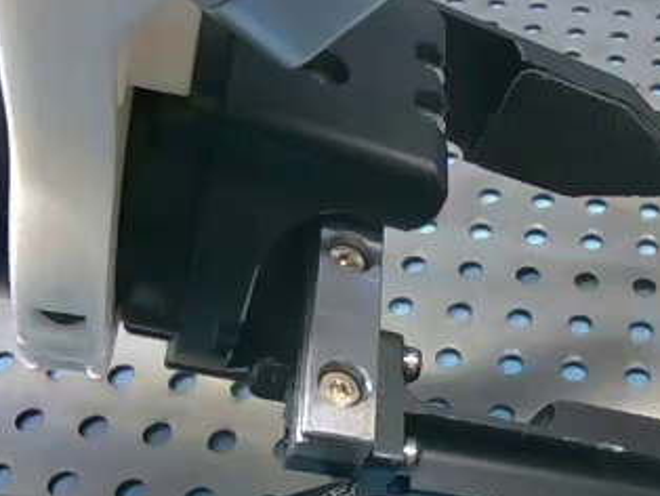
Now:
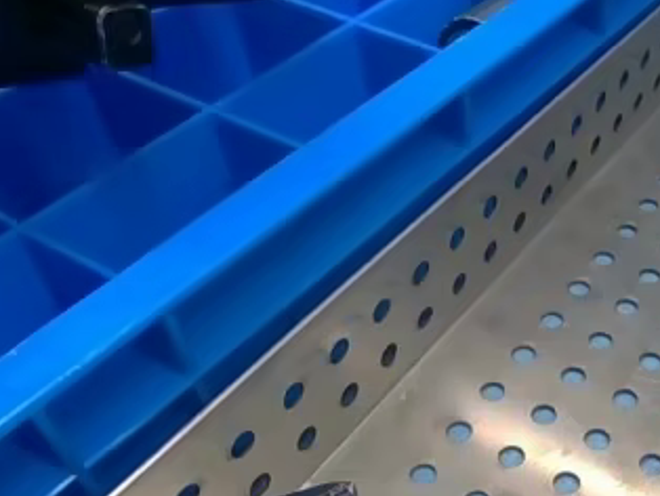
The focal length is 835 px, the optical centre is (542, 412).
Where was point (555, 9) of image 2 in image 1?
out of view
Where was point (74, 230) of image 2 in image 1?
out of view
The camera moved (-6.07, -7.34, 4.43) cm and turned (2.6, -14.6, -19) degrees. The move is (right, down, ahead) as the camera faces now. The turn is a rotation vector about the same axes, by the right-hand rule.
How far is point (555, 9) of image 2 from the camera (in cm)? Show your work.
In image 1: out of view, so can't triangulate
Depth by eye ≈ 23.9 cm
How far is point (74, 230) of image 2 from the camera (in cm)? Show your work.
In image 1: out of view, so can't triangulate
Depth by eye ≈ 20.0 cm
